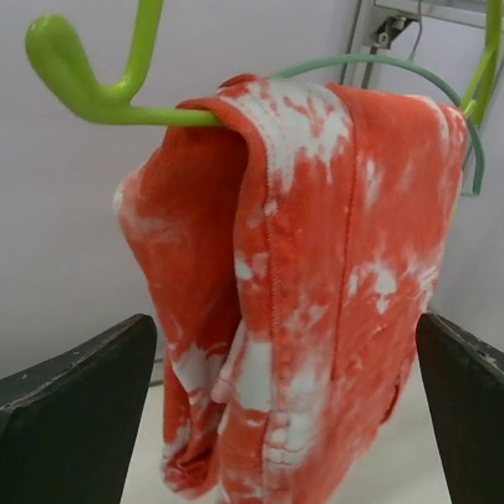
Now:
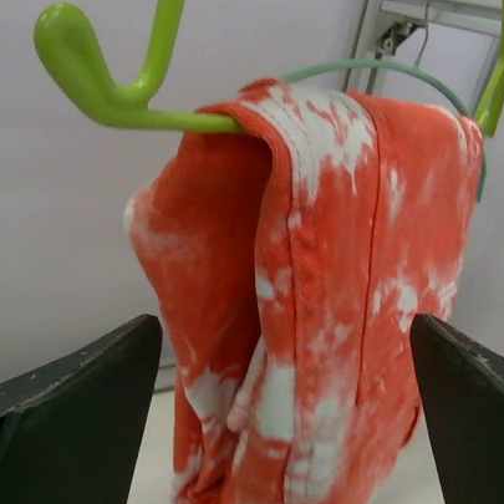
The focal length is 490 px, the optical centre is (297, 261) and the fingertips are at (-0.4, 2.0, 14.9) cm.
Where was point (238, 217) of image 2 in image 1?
[220, 204]
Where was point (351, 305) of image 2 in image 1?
[325, 287]
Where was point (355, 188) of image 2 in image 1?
[330, 177]
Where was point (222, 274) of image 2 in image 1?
[206, 257]
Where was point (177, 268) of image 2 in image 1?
[163, 250]
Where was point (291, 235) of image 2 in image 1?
[268, 222]
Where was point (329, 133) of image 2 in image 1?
[304, 126]
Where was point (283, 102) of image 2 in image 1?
[260, 98]
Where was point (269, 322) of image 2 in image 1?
[247, 302]
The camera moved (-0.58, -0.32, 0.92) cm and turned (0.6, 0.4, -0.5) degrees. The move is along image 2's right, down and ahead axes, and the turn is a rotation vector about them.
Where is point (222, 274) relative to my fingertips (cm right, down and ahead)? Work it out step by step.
In image 1: (206, 257)
Lens distortion: too large to triangulate
Depth by eye ≈ 16.3 cm
Right of the camera = (x - centre x) × depth / focal length = (222 - 297) × 16.3 / 490 = -2.5 cm
Down from the camera = (y - centre y) × depth / focal length = (274 - 261) × 16.3 / 490 = 0.4 cm
Offset = (right, down, depth) - fingertips = (-2.5, 0.4, 16.3) - (-0.4, 2.0, 14.9) = (-2.1, -1.6, 1.4) cm
Between the fingers? no
